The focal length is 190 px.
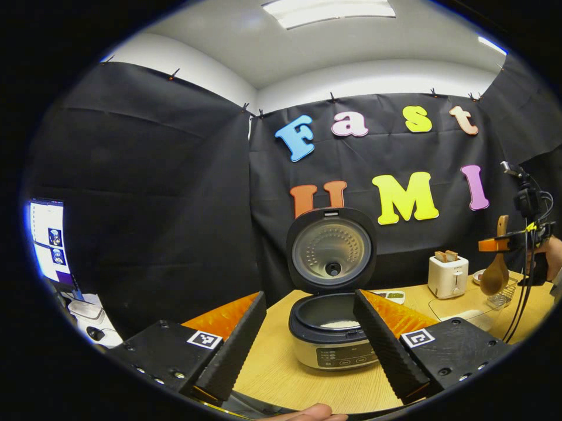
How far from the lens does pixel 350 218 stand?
39.5cm

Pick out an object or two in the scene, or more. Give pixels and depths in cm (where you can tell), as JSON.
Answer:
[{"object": "white toaster", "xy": [448, 276], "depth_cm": 40.9}, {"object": "monitor", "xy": [49, 240]}, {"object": "rice cooker", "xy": [330, 341], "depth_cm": 22.4}, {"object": "wire chopstick holder", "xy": [499, 300]}, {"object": "clear rice container", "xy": [462, 309]}]

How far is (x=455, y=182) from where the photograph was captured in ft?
2.285

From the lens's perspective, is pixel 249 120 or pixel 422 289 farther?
pixel 249 120

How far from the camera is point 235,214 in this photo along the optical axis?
1.044 m

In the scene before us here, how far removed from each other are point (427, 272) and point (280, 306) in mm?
772

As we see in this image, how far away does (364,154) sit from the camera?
966 millimetres

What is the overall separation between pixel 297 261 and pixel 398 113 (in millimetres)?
1211

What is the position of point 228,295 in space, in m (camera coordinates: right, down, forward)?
(-0.305, 0.511, 0.885)

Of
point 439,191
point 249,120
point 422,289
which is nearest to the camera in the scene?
point 422,289

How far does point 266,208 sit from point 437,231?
0.987m

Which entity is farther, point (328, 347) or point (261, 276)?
point (261, 276)

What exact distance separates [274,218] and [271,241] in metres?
0.157

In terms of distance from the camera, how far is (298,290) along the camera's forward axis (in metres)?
0.911

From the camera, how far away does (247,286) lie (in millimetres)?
985

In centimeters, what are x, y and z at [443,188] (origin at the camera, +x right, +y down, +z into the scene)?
(88.7, -14.5, 73.7)

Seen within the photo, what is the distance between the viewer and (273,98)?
1635 mm

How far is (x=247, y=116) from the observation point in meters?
1.233
